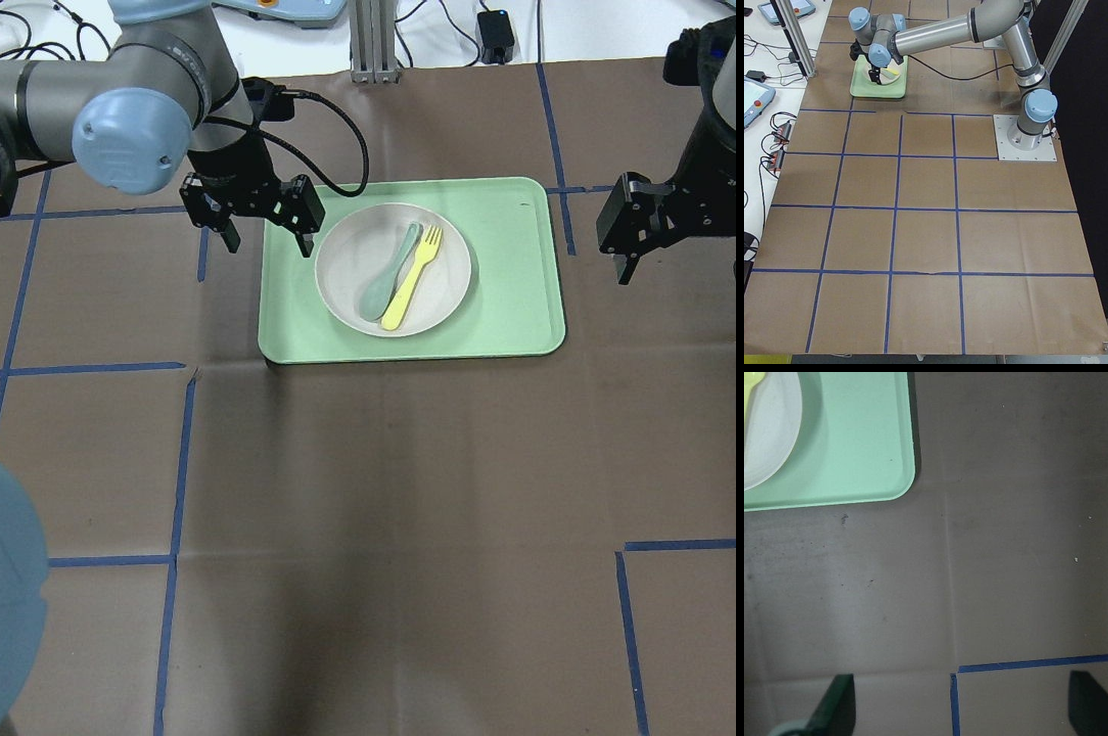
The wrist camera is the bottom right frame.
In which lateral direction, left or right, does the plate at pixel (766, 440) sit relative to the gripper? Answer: Left
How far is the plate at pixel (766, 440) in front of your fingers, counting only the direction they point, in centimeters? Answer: Approximately 25.9 centimeters
